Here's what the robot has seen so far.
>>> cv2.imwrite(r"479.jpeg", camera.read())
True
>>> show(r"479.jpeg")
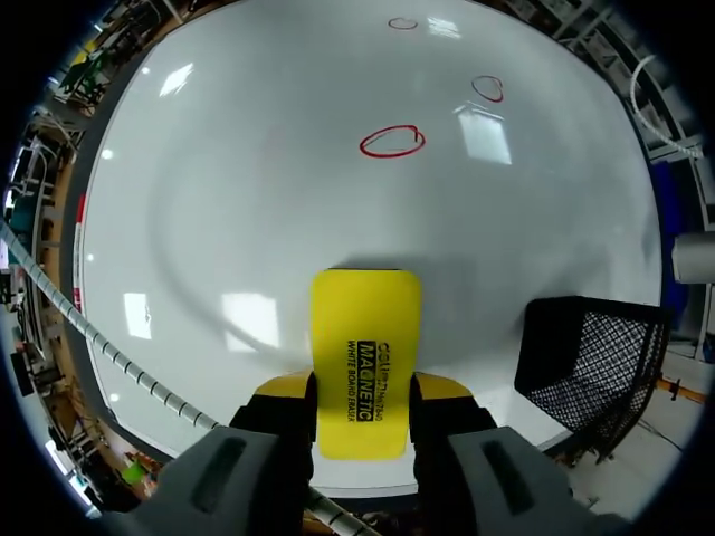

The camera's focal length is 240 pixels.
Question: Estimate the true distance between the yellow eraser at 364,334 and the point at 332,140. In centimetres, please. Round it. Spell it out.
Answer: eleven centimetres

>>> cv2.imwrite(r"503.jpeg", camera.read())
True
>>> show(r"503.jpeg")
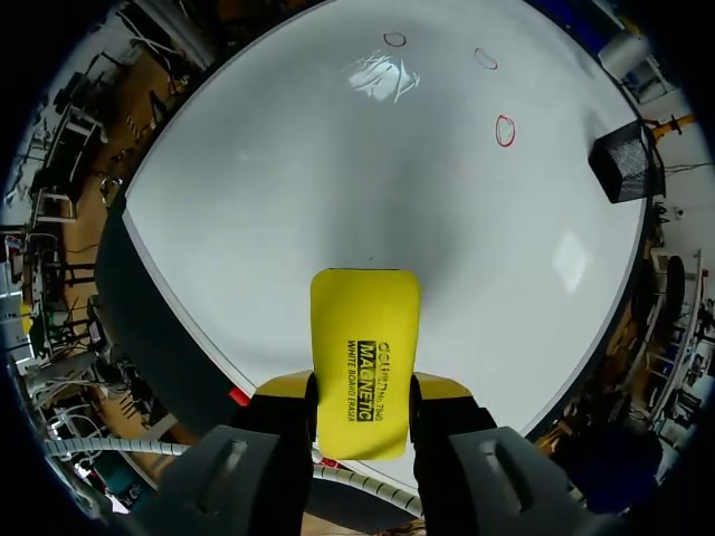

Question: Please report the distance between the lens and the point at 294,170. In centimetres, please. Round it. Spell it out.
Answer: eighteen centimetres

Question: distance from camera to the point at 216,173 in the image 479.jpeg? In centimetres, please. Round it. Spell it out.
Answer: twelve centimetres

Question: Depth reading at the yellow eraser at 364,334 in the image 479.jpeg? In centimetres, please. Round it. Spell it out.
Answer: nine centimetres

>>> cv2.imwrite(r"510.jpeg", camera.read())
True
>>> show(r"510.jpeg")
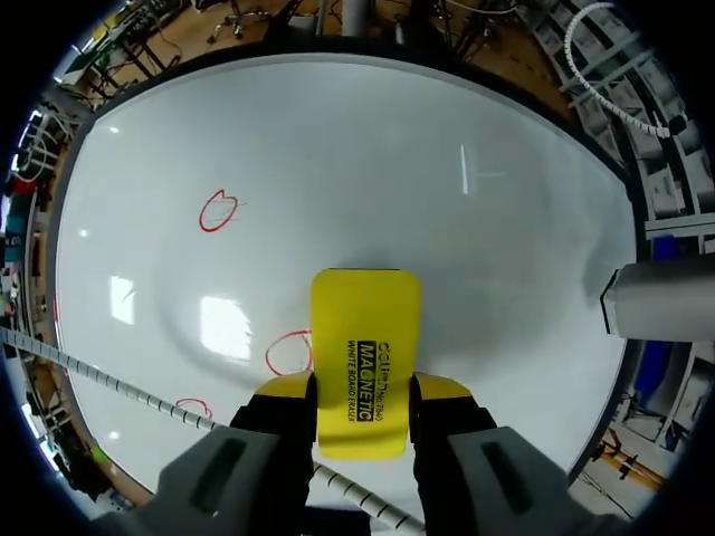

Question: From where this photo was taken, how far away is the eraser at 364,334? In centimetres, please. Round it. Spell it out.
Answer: ten centimetres

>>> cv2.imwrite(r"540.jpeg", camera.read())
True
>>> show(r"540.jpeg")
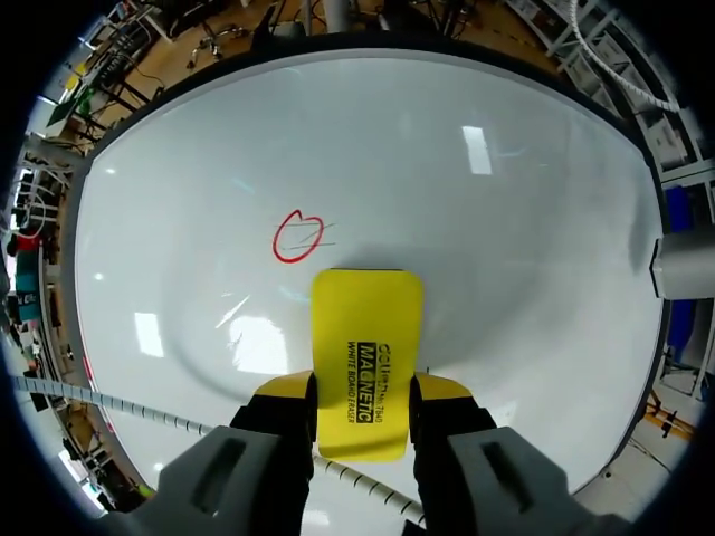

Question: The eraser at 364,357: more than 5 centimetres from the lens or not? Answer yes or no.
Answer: yes

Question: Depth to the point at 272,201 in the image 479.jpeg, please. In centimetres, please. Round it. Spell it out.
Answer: thirteen centimetres

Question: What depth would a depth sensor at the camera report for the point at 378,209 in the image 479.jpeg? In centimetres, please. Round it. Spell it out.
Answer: thirteen centimetres

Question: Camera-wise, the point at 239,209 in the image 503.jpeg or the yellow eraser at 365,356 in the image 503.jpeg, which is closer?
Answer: the yellow eraser at 365,356 in the image 503.jpeg

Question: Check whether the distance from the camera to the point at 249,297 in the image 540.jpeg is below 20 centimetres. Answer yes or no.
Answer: yes

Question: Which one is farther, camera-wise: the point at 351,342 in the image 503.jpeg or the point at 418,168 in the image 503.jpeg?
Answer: the point at 418,168 in the image 503.jpeg

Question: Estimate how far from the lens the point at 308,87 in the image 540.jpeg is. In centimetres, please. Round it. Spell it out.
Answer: thirteen centimetres

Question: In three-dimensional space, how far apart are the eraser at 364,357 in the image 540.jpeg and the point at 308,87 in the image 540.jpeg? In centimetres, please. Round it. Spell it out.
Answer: seventeen centimetres

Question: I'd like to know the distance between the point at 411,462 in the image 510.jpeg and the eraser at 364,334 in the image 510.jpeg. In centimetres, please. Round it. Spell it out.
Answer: fourteen centimetres

